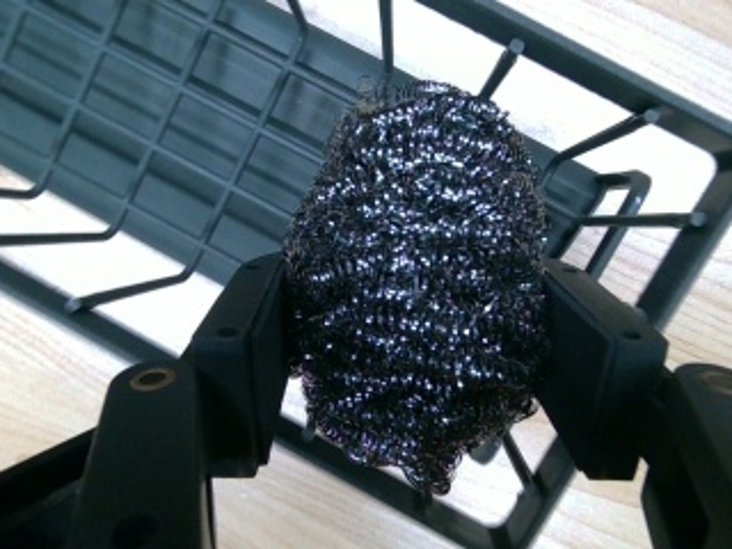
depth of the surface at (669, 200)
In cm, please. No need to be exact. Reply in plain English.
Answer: I'd estimate 19 centimeters.
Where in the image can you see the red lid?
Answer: I can't tell, because I don't see any red lid.
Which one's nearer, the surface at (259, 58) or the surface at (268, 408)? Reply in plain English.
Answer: The surface at (268, 408) is in front.
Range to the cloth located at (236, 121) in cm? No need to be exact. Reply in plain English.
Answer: This photo doesn't show any cloth.
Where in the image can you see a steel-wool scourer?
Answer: (415, 275)
